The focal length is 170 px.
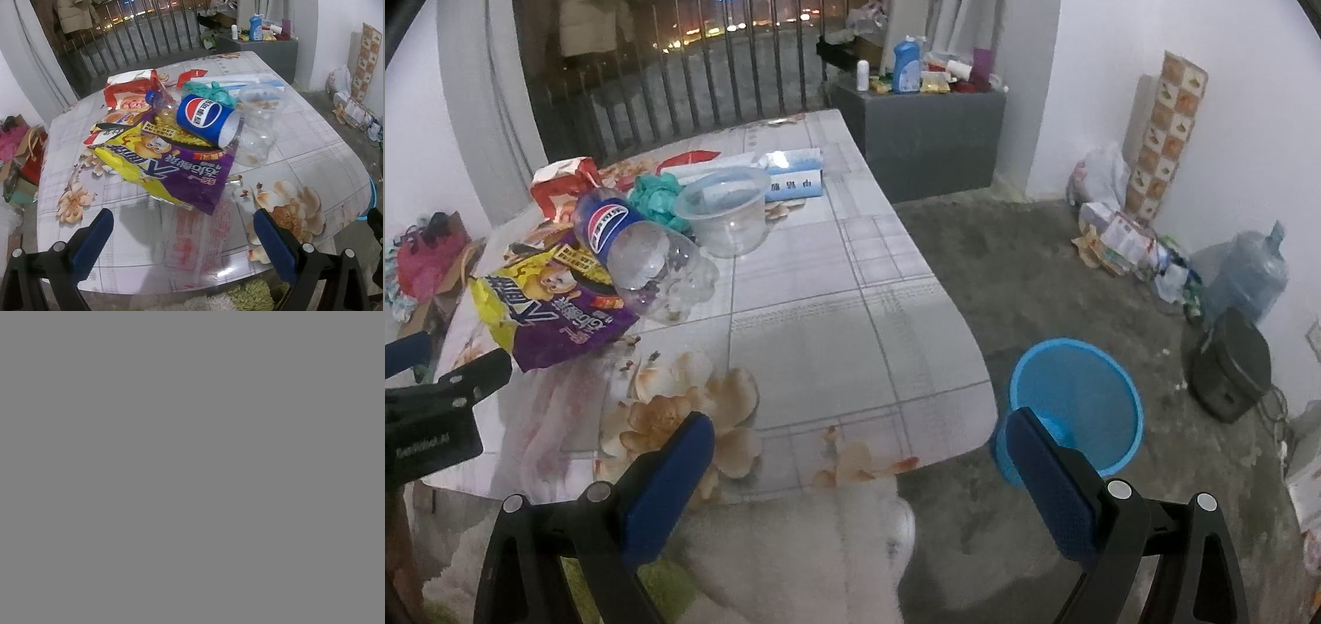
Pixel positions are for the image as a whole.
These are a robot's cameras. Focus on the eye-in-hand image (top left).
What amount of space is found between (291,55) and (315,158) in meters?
1.195

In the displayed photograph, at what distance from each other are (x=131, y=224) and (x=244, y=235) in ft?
0.444

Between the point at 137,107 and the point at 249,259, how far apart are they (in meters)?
0.337

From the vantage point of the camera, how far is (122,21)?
1.578 meters

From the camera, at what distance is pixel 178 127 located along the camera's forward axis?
26.6 centimetres

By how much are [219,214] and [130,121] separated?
0.693ft

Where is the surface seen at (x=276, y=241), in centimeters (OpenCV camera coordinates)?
(4.5, 4.4, 7.4)

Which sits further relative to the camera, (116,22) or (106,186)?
(116,22)

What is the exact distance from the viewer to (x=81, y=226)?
19.9cm

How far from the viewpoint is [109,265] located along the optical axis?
0.164 m

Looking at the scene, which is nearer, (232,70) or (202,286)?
(202,286)

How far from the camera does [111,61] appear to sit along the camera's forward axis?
6.420 ft

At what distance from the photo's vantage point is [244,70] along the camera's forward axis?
1.335 ft

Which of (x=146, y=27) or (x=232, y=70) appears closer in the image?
(x=232, y=70)

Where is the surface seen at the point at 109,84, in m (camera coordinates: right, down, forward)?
(-0.155, -0.139, 0.285)

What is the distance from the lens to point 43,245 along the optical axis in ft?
0.588

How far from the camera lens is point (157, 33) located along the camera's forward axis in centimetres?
183.3
